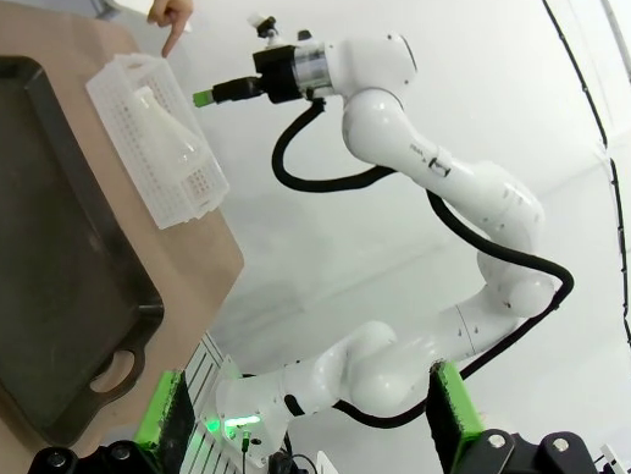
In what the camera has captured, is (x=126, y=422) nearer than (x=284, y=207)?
Yes

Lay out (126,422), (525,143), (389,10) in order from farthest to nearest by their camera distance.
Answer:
(525,143)
(389,10)
(126,422)

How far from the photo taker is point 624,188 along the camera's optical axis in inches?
60.82

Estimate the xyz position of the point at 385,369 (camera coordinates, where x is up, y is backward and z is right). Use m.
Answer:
(-0.246, -0.798, 0.131)

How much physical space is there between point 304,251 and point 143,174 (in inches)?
41.18

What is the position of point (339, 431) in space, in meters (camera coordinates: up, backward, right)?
(-0.845, -1.807, 0.113)

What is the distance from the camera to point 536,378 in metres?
1.802

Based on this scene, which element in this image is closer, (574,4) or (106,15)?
(106,15)

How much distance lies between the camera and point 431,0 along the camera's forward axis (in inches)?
51.44

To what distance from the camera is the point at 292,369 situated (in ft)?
3.023

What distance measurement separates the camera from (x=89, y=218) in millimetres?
509

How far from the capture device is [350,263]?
1665 mm

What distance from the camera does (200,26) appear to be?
1.298 metres

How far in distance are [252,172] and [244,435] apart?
3.041 ft

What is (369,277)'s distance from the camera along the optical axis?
168.4 cm

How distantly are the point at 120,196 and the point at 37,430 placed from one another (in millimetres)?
382

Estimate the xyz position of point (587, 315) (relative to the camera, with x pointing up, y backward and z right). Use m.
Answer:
(-0.346, -1.711, 1.221)

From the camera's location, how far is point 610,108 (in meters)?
1.445

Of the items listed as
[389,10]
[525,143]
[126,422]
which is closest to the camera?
[126,422]

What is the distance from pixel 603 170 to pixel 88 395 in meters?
1.849

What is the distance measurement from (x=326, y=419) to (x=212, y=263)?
1.245m

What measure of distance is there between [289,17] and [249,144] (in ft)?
1.480

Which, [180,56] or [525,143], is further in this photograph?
[525,143]
